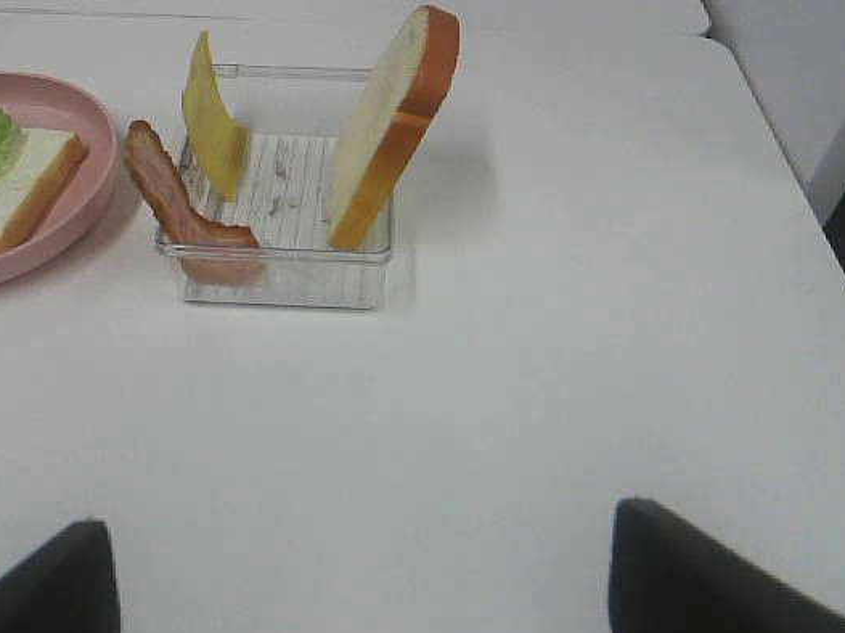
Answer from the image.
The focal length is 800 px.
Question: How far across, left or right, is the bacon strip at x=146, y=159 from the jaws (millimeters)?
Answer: 104 millimeters to the left

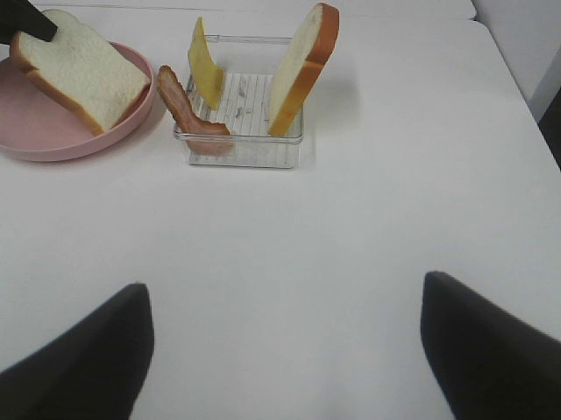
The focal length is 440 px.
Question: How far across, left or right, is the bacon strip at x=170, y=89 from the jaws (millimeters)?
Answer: 102 millimeters to the left

